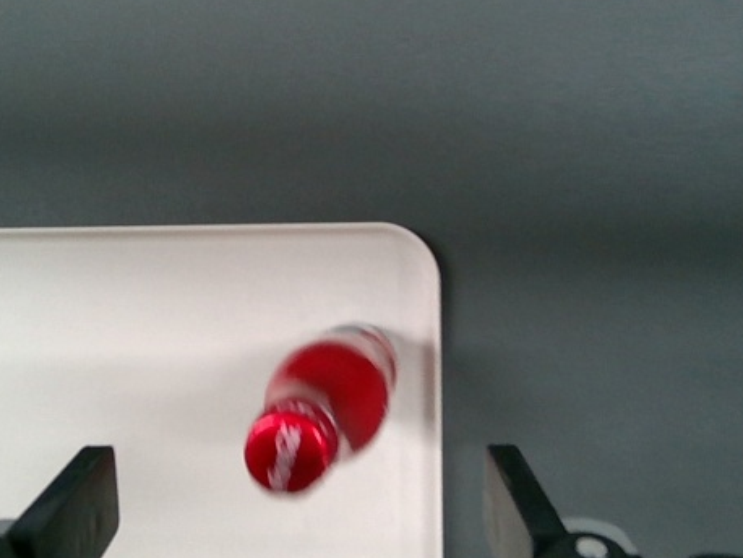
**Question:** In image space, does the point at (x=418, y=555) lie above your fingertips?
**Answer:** no

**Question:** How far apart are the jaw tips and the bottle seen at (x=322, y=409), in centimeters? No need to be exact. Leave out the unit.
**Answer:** 5

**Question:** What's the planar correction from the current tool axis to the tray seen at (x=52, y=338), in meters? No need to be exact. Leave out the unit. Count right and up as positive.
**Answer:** -0.17, -0.04

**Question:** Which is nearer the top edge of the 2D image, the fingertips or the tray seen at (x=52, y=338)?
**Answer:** the tray seen at (x=52, y=338)

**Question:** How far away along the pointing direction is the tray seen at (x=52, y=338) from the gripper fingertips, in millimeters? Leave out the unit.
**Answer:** 232

